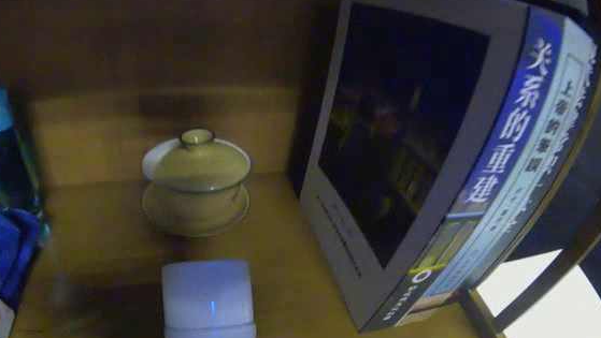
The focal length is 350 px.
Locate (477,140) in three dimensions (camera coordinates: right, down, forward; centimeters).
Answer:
(8.6, -2.0, 15.5)

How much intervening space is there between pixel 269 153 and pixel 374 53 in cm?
19.4

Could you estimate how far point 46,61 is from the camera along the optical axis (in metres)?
0.234

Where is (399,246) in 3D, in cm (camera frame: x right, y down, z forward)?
(6.4, 5.2, 21.1)

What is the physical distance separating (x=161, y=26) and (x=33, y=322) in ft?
0.957

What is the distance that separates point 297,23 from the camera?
30.7 centimetres

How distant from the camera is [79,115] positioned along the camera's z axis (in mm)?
275

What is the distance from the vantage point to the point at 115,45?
25.5 cm

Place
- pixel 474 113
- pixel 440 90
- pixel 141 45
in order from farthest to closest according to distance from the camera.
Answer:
pixel 141 45
pixel 440 90
pixel 474 113

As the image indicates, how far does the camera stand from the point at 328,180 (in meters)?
0.305

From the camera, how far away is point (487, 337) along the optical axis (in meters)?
0.241

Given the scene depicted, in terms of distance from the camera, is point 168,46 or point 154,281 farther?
point 168,46

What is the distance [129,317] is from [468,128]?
0.251 m

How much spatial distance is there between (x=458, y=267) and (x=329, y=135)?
0.159 meters

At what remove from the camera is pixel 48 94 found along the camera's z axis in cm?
25.1

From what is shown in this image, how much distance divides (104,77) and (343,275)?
28.0cm

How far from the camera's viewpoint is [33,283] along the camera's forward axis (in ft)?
0.662

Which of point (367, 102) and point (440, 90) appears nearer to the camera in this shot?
point (440, 90)

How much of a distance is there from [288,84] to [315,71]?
0.032 meters

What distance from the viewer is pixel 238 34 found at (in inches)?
11.60

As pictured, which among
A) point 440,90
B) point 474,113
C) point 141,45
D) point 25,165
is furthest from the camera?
point 141,45

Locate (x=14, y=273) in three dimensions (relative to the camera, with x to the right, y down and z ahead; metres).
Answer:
(-0.189, 0.072, 0.168)

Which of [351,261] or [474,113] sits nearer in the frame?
[474,113]
